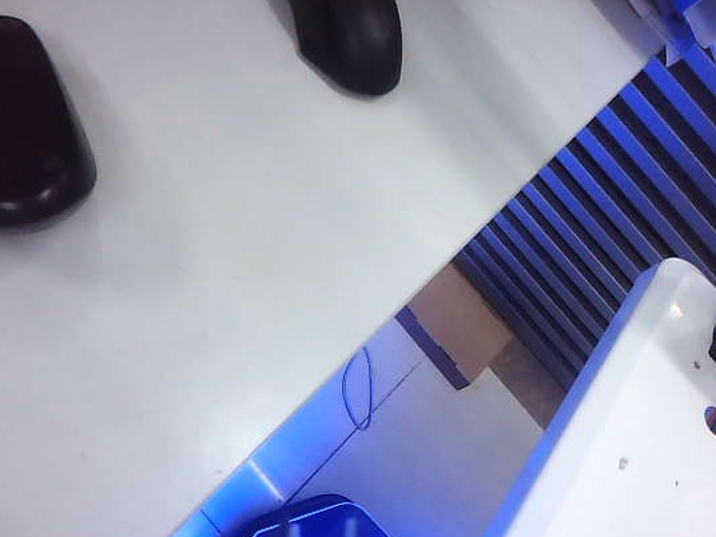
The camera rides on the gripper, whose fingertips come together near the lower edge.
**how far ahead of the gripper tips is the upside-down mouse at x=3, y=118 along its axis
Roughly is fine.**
0.16 m

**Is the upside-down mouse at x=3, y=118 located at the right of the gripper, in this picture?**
nope

